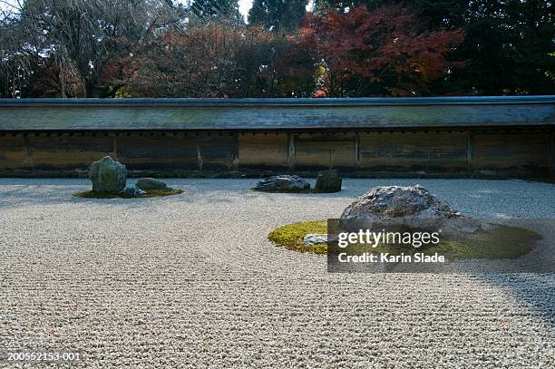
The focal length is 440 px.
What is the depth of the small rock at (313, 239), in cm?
547.3
